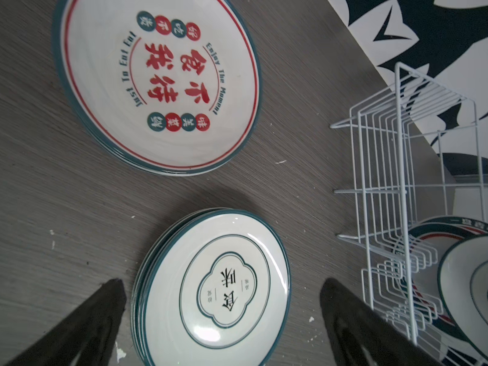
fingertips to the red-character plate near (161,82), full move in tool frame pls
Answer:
5.7 cm left, then 7.4 cm up, then 16.0 cm forward.
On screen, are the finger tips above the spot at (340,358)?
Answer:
Yes.
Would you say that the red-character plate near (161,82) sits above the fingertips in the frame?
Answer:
Yes.
